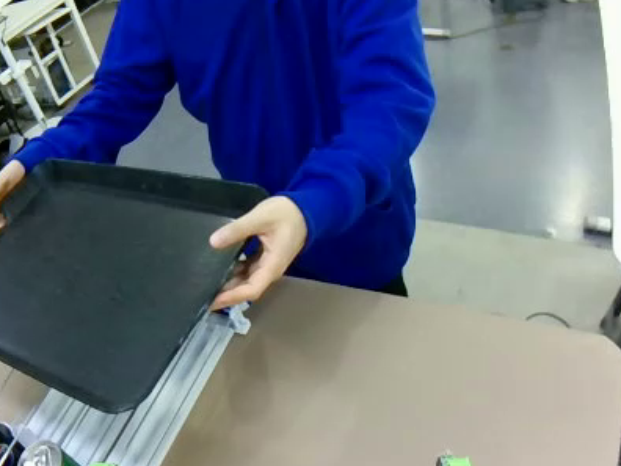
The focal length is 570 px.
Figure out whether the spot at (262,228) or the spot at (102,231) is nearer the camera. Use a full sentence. Between the spot at (102,231) and the spot at (262,228), the one closer to the camera is the spot at (262,228).
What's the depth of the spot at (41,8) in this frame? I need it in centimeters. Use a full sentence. The z-distance from the camera to the spot at (41,8) is 285.3 cm.
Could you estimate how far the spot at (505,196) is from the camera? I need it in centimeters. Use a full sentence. The spot at (505,196) lies at roughly 210.6 cm from the camera.
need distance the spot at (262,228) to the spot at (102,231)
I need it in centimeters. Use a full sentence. The real-world distance between the spot at (262,228) and the spot at (102,231) is approximately 22.8 cm.
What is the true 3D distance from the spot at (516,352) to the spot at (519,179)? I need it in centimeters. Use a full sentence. Taking depth into account, the spot at (516,352) and the spot at (519,179) are 168.0 cm apart.
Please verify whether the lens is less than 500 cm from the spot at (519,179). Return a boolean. true
